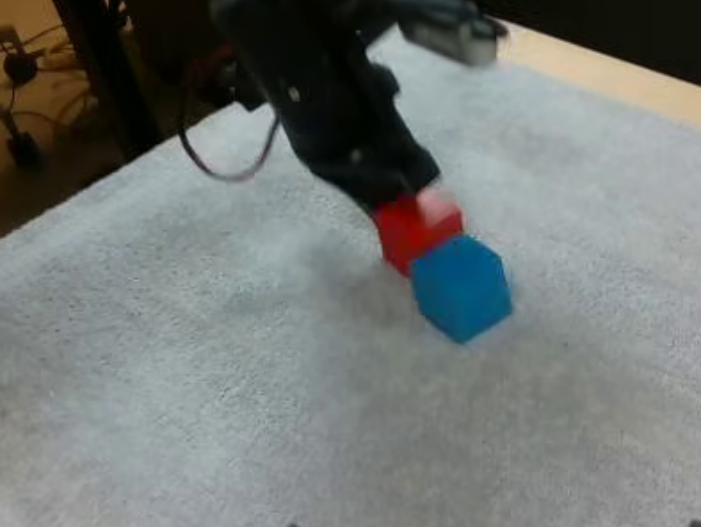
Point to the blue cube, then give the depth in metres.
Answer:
[461,287], 0.586 metres

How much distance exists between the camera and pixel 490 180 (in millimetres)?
721

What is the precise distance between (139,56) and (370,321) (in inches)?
82.30

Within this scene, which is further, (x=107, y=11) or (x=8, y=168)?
(x=8, y=168)

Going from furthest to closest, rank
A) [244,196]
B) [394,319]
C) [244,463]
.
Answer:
[244,196] > [394,319] > [244,463]

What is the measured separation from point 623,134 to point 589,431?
270mm

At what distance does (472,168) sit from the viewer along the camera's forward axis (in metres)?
0.737

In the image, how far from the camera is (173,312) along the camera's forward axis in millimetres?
679

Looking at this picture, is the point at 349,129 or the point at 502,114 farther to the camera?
the point at 502,114

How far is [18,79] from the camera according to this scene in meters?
2.833

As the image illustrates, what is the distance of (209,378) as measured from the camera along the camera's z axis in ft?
2.054

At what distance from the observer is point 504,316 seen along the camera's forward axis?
0.615 meters

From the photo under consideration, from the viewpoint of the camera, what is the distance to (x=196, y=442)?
0.589 metres

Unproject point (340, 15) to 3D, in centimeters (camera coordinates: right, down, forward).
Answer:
(-0.5, -12.8, 56.7)

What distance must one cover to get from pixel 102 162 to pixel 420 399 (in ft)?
6.559

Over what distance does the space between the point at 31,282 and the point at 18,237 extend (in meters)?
0.056

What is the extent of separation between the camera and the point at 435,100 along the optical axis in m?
0.815

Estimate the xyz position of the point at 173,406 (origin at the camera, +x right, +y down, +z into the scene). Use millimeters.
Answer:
(-98, 80, 613)

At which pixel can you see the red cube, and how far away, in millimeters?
(417, 228), 623 millimeters
